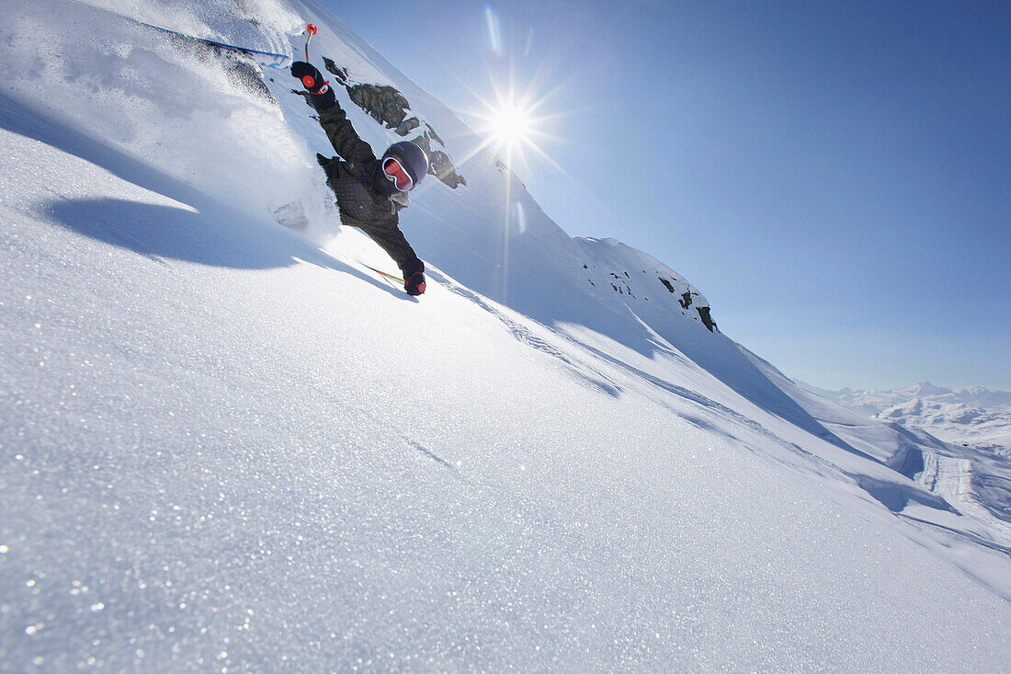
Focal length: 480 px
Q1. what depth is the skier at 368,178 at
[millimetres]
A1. 2830 mm

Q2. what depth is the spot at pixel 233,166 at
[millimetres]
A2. 2090 mm

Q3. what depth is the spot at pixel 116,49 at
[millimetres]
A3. 1863 mm

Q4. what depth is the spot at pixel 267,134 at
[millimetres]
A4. 2218 mm

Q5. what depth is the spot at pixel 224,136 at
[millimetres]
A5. 2078 mm

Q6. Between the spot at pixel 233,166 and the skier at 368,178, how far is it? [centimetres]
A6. 85.3 cm

